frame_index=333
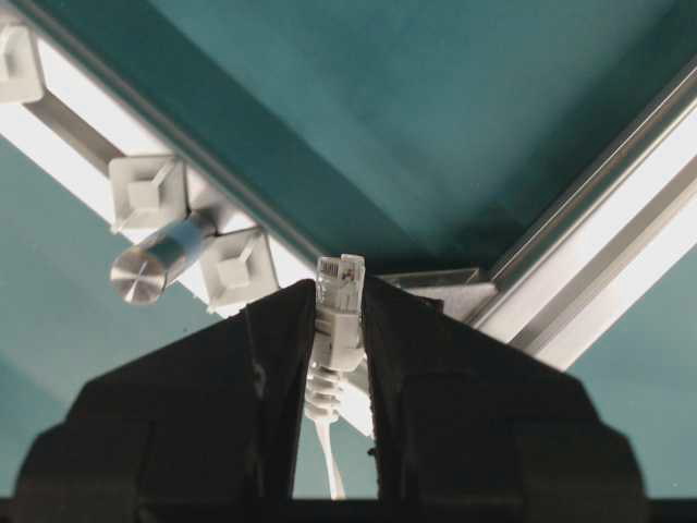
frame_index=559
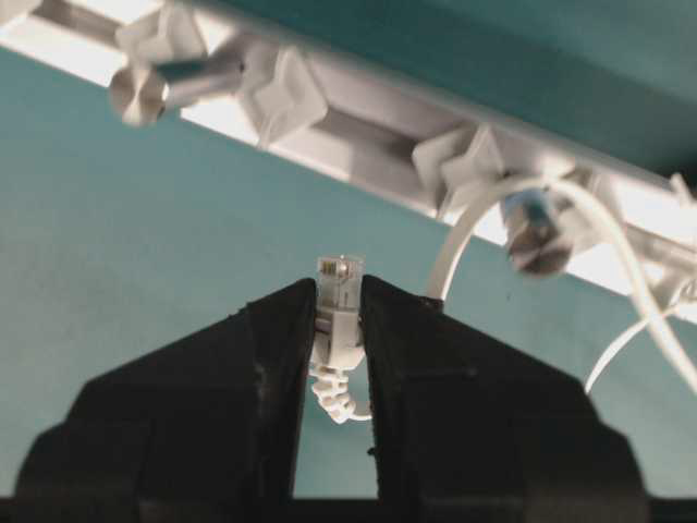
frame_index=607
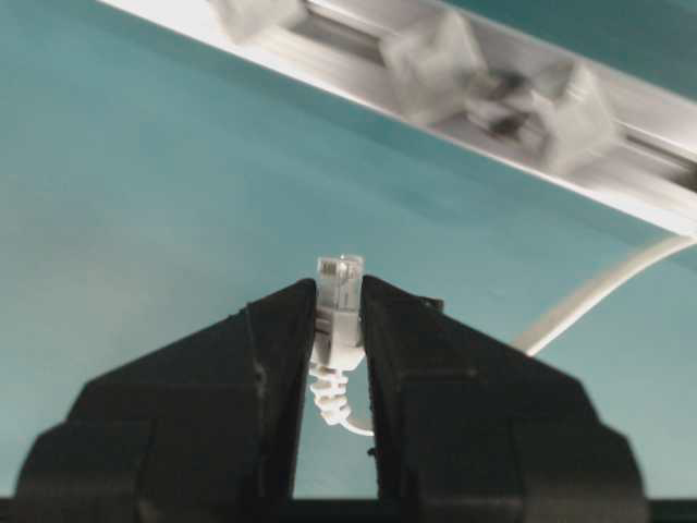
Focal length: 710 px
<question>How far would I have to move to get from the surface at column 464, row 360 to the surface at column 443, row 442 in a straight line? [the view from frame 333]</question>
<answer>2.1 centimeters</answer>
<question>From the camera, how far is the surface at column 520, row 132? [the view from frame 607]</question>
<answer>17.1 centimeters</answer>
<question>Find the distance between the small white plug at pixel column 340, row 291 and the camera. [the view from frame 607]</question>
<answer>15.9 centimeters</answer>
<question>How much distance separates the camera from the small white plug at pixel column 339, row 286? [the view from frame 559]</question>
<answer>15.9 centimeters</answer>
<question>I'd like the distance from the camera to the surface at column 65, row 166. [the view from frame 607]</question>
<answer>23.0 centimeters</answer>
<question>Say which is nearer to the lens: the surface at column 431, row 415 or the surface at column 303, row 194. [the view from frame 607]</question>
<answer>The surface at column 431, row 415</answer>
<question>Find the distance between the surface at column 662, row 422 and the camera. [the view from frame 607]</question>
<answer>21.5 centimeters</answer>
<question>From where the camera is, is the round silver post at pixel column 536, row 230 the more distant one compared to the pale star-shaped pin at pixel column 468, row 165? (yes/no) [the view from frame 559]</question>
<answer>No</answer>
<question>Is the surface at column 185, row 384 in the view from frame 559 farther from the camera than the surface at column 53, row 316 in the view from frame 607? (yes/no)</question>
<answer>No</answer>
